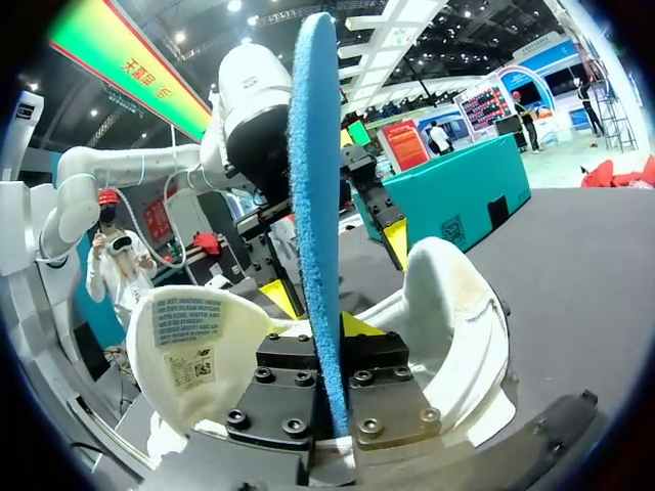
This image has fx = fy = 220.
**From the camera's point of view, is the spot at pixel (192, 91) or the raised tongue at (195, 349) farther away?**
The spot at pixel (192, 91)

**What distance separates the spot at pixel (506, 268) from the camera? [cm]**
Approx. 20.1 centimetres

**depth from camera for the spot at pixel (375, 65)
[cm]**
Approx. 594.3 centimetres

